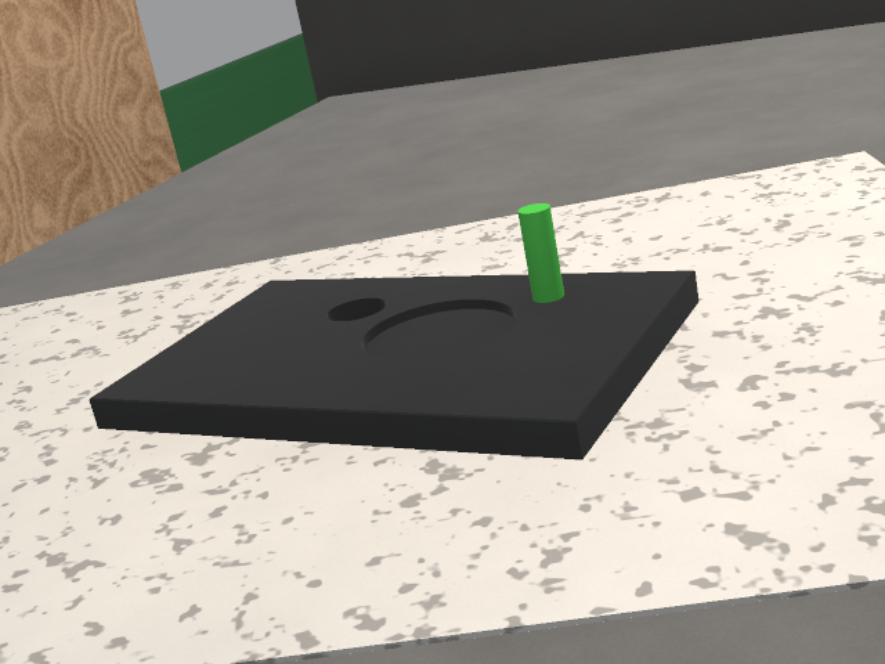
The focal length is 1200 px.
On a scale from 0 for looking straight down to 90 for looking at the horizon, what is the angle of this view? 70°
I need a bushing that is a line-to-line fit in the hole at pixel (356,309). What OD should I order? 0.9 inches
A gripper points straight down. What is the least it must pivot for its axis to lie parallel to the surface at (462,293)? 89°
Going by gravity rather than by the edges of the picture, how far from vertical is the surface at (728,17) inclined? 0°
